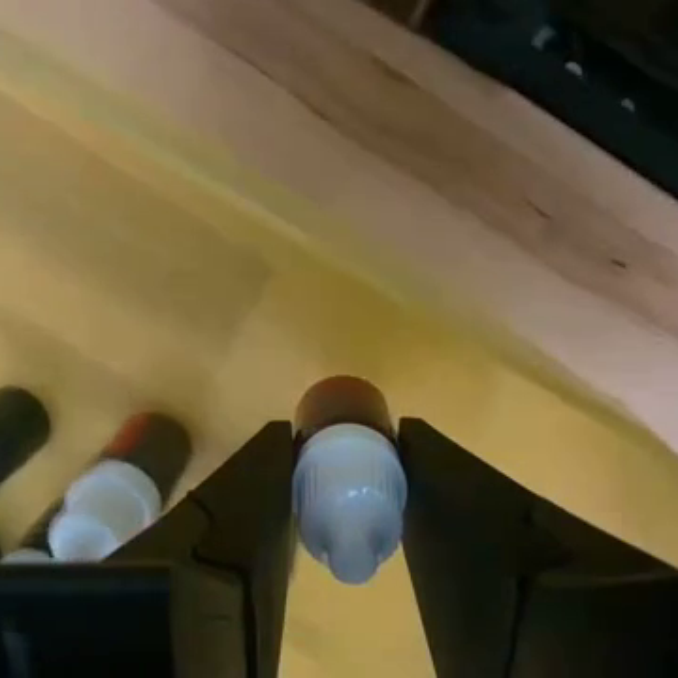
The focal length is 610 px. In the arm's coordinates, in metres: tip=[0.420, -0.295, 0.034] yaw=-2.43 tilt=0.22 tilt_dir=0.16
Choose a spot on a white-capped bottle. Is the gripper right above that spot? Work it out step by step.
White-capped bottle: pixel (345, 481)
Spot straight below the gripper: (351, 451)
Error right in the image ≈ 0.002 m
Error up in the image ≈ 0.007 m, ignoring height (the point only appears below the landing spot because of the viewpoint)
Image right, in the arm's axes = (cos(yaw), sin(yaw)) = (cos(-2.43), sin(-2.43)) = (-0.757, -0.653)
Image up, in the arm's axes = (-sin(yaw), cos(yaw)) = (0.653, -0.757)
Move = error right × image right + error up × image up = 0.002 × (-0.757, -0.653) + 0.007 × (0.653, -0.757) = (0.003, -0.007) m
New position = tip + move = (0.420, -0.295) + (0.003, -0.007) = (0.423, -0.302) m
Length of the move = √(0.003² + (-0.007)²) = 0.008 m
Lined up (within 0.02 m)? 0.008 < 0.02, so yes
